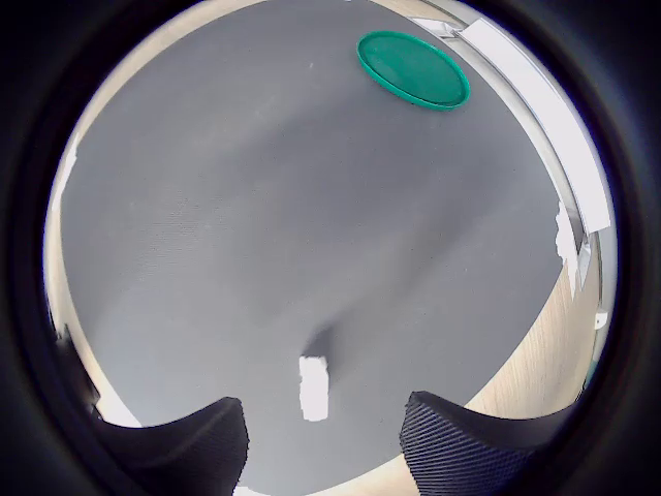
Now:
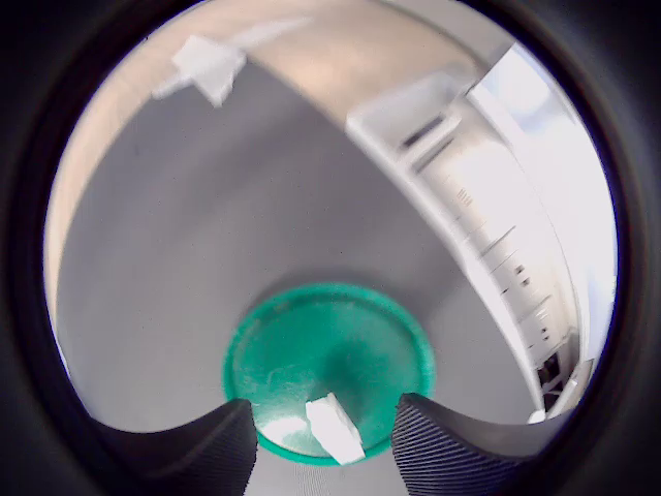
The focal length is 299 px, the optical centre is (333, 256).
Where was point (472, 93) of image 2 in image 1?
[461, 34]
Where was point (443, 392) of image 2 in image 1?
[474, 98]
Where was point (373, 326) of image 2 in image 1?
[429, 53]
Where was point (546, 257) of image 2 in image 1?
[520, 107]
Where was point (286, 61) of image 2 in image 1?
out of view
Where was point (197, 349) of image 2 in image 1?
[338, 39]
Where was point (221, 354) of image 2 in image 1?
[353, 42]
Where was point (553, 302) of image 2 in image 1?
[534, 135]
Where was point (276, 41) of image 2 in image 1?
out of view
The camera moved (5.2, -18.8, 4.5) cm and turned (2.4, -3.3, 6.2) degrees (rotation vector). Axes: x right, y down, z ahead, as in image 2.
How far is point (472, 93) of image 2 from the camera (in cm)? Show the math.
Match in image 1: (461, 34)
Lens distortion: too large to triangulate
Depth ≈ 13.1 cm
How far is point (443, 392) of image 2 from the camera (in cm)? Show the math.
Match in image 1: (474, 98)
Lens distortion: too large to triangulate
Depth ≈ 11.0 cm
